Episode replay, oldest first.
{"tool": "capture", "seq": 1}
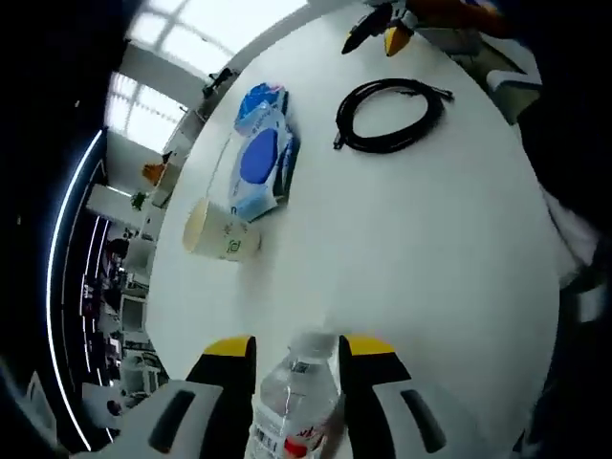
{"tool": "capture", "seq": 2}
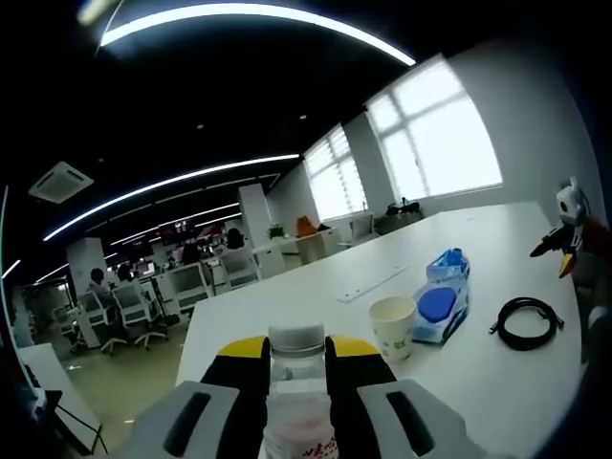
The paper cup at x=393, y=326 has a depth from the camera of 227 mm.
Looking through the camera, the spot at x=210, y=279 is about 2485 mm away.
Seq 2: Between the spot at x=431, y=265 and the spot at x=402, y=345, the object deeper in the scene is the spot at x=431, y=265.
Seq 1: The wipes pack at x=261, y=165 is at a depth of 287 mm.
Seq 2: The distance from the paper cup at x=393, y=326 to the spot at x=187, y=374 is 413 mm.
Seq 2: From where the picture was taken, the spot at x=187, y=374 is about 314 mm away.
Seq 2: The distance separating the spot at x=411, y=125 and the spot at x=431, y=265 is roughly 2808 mm.
